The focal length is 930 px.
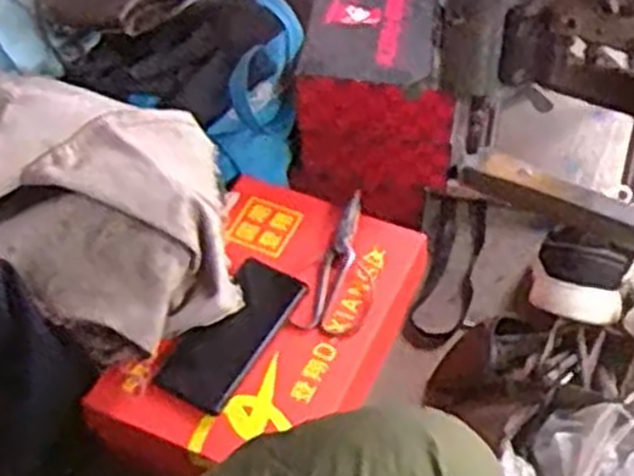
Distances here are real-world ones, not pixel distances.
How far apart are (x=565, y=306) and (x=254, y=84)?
358 mm

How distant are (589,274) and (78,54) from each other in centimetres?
53.6

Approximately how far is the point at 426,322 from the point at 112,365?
34.6cm

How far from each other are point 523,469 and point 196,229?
34.2cm

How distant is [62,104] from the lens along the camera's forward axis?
808 millimetres

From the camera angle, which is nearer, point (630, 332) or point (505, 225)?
point (630, 332)

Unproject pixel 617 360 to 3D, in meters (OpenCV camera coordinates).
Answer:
(0.268, 0.109, 0.817)

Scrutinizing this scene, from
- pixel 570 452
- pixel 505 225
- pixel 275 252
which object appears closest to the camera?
pixel 570 452

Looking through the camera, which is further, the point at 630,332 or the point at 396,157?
the point at 396,157

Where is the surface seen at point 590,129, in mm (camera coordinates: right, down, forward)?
(330, -130, 1115)

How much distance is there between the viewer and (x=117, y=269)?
0.78 metres

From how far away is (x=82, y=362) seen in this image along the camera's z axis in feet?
2.59

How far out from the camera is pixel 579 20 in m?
0.45

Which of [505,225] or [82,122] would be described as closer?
[82,122]

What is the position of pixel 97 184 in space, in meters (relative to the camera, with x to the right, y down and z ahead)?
(-0.186, -0.045, 0.792)

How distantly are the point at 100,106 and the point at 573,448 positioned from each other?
1.658ft

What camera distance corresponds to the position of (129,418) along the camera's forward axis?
0.79 m

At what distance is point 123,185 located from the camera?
0.79m

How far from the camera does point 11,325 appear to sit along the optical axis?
0.77 meters

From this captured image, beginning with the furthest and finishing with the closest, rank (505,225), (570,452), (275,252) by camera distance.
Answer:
(505,225), (275,252), (570,452)

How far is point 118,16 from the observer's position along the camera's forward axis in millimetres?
891

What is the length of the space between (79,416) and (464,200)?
478mm

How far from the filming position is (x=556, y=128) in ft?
3.70
